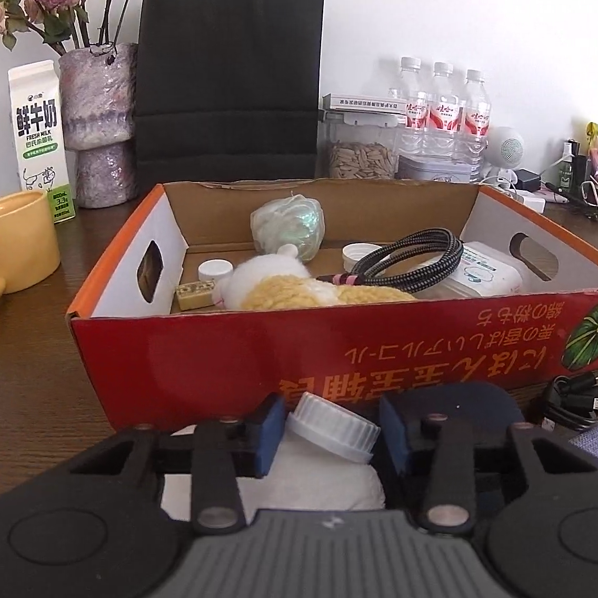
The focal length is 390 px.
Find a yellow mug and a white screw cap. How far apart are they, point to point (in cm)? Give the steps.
Yellow mug: pixel (11, 249), depth ~ 26.4 cm
White screw cap: pixel (331, 430), depth ~ 14.6 cm
Offset across the image ~ 30.7 cm
Depth offset = 26.4 - 14.6 = 11.8 cm
Distance = sqrt(offset across the image**2 + depth offset**2) = sqrt(30.7**2 + 11.8**2) = 32.9 cm
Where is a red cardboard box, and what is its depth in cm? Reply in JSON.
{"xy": [336, 344], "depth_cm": 16.6}
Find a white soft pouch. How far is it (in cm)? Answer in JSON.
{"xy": [315, 479], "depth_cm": 14.1}
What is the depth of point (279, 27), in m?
0.425
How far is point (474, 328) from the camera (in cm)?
18.1
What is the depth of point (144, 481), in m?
0.069
